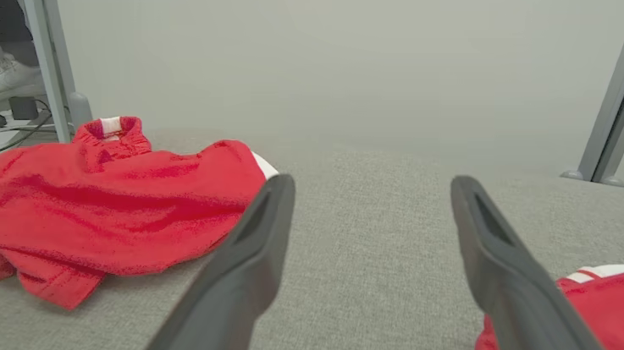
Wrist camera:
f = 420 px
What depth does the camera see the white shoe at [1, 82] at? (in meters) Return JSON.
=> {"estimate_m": 1.38}
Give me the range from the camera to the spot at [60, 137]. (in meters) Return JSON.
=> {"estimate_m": 1.01}
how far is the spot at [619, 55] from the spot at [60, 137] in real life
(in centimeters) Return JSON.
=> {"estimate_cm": 111}
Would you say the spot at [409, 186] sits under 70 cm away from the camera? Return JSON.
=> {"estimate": true}
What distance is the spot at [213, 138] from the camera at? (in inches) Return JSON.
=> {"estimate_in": 19}
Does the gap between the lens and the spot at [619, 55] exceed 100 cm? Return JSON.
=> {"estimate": false}
